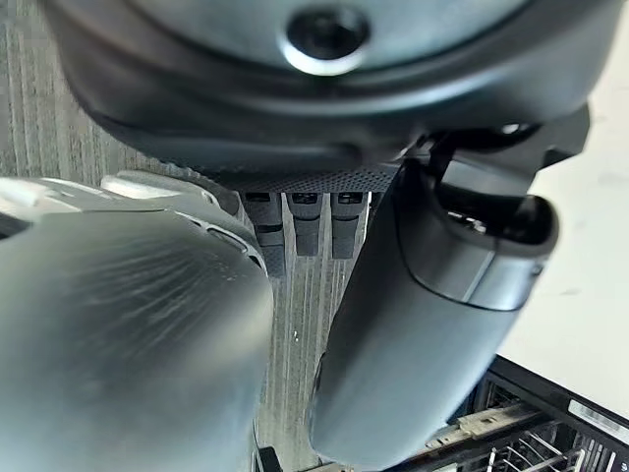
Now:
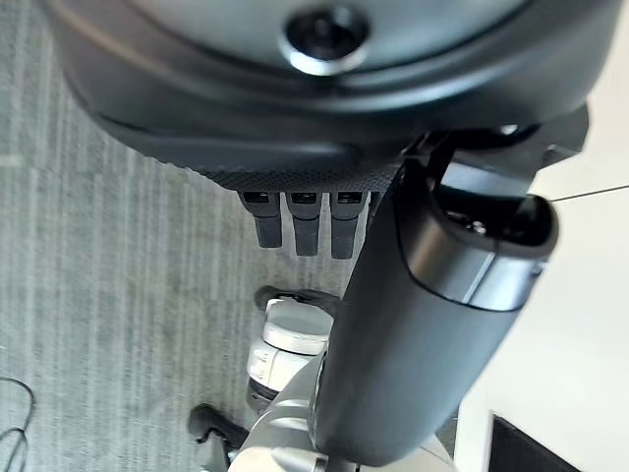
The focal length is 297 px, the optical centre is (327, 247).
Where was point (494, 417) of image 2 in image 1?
hidden
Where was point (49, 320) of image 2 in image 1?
out of view
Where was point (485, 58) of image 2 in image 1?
on the gripper
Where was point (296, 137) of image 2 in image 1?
on the gripper
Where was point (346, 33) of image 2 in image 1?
on the gripper
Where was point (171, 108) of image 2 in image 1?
on the gripper
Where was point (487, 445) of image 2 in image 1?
hidden
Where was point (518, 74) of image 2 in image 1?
on the gripper
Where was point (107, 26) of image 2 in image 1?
on the gripper
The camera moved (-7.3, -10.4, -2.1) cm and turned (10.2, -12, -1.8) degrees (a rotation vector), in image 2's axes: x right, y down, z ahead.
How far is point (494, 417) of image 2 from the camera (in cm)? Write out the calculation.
Match in image 1: hidden, so can't triangulate
Estimated depth ≈ 59.4 cm
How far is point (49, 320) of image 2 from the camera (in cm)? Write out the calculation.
Match in image 1: out of view, so can't triangulate
Estimated depth ≈ 57.5 cm
